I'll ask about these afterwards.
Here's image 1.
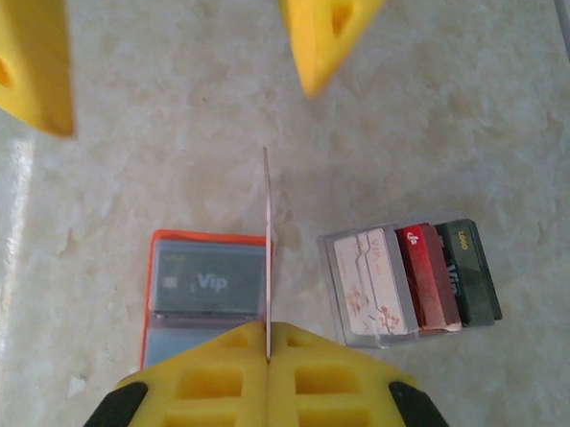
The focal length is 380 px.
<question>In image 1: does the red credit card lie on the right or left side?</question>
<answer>right</answer>
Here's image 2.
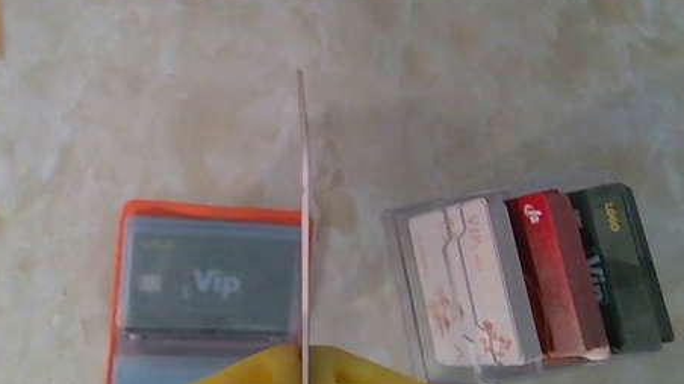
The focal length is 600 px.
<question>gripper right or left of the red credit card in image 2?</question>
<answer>left</answer>
